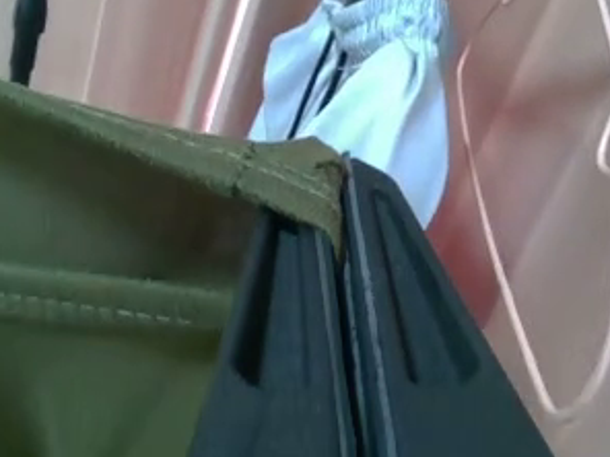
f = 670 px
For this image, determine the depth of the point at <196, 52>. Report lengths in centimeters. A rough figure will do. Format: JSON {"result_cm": 70}
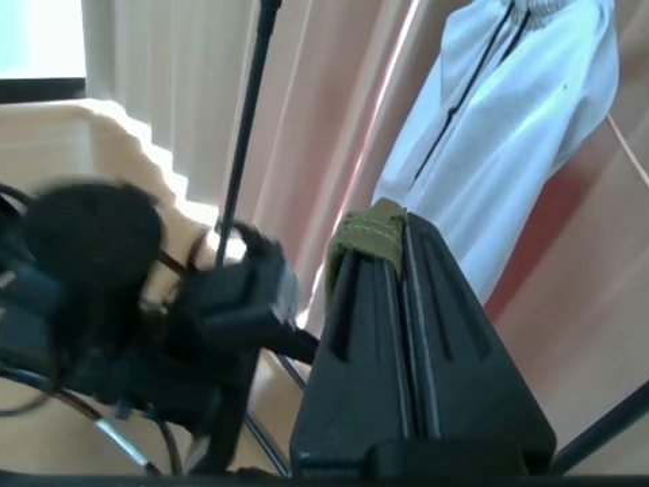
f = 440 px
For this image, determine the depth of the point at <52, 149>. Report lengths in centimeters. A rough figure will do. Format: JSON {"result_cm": 149}
